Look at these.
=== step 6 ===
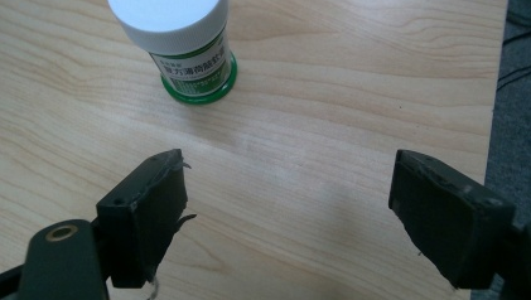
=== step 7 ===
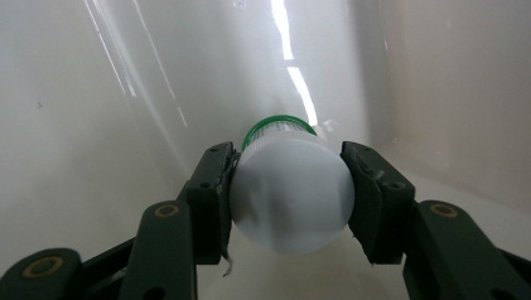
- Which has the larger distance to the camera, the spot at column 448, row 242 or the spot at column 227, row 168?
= spot at column 227, row 168
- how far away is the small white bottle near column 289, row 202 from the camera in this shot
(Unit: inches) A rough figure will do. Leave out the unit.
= 3
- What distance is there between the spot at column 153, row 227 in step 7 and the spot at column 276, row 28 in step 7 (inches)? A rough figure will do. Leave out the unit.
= 5
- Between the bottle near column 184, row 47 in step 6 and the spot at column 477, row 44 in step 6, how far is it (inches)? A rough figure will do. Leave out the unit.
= 6
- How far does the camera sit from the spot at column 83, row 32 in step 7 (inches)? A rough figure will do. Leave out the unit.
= 6
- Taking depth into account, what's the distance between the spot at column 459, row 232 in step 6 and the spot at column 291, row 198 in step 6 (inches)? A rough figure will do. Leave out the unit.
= 3
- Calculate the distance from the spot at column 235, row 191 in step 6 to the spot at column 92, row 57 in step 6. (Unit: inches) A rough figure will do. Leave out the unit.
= 4
